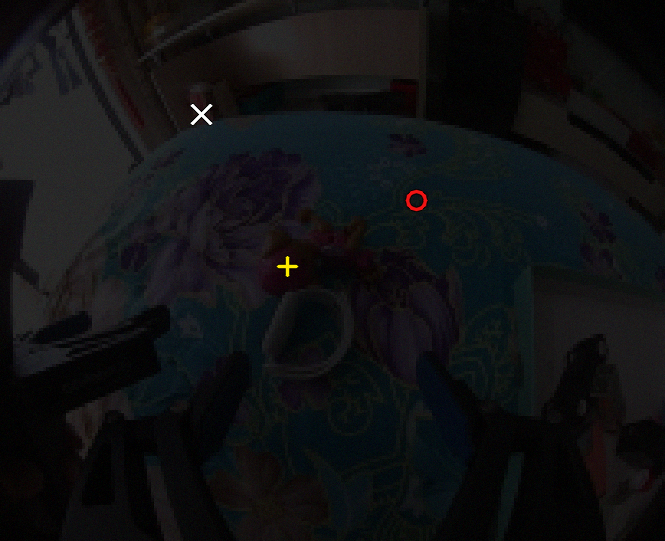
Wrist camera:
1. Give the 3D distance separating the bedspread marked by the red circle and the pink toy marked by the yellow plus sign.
5.0 inches.
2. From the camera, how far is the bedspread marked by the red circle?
7.8 inches.
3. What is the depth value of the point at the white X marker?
38.1 inches.
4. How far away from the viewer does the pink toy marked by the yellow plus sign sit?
5.8 inches.
